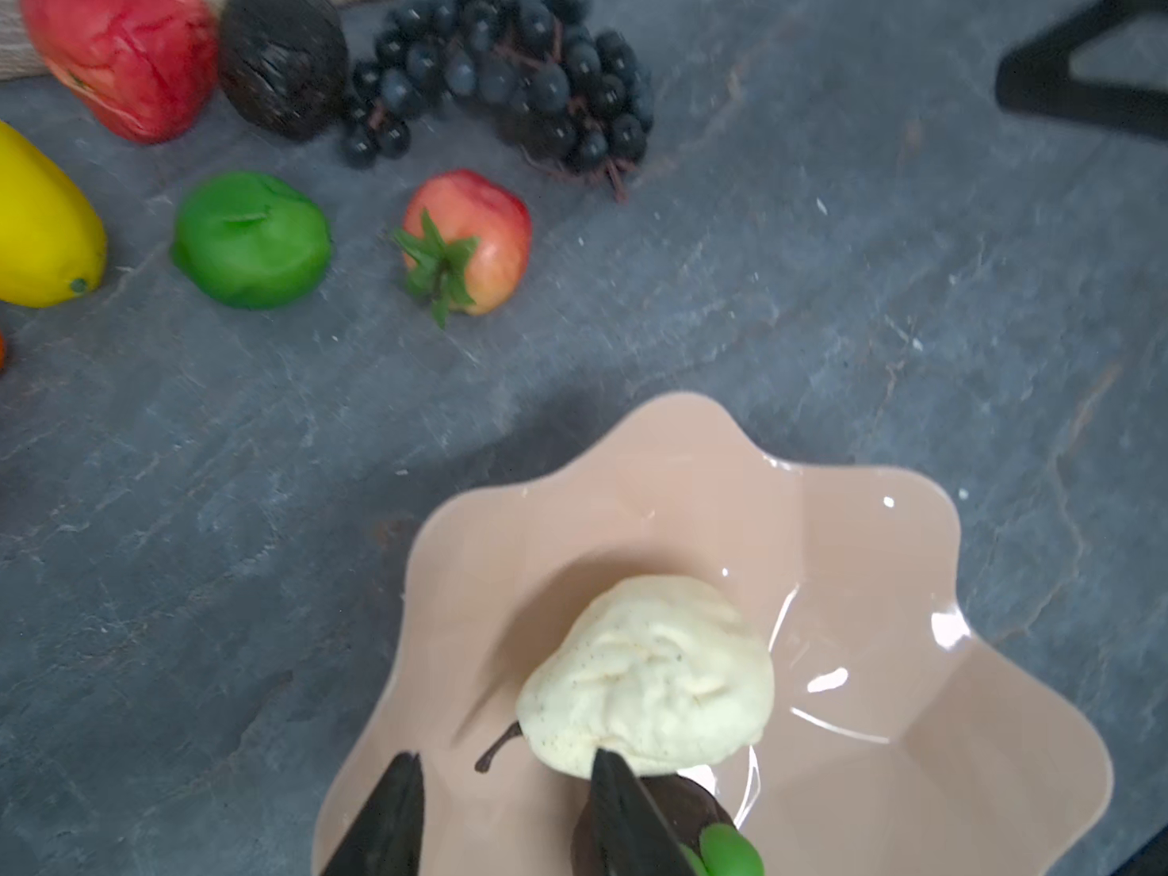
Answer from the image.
- Does the strawberry near (464, 236) have a width larger than 0.02 m?
(A) Yes (B) No
- (A)
